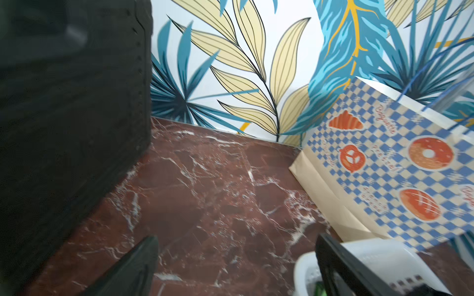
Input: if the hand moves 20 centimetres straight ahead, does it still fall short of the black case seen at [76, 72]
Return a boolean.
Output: false
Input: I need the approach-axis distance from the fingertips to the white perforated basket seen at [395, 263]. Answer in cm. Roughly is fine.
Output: 11 centimetres
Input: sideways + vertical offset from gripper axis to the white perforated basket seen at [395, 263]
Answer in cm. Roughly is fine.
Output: right 28 centimetres, down 21 centimetres
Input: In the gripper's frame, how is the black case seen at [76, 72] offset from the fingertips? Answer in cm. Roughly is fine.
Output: left 15 centimetres, up 8 centimetres, forward 11 centimetres
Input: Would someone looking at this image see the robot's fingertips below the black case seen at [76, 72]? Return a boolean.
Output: true
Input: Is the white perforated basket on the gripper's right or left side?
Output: right
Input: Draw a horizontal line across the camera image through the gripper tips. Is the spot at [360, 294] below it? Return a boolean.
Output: true
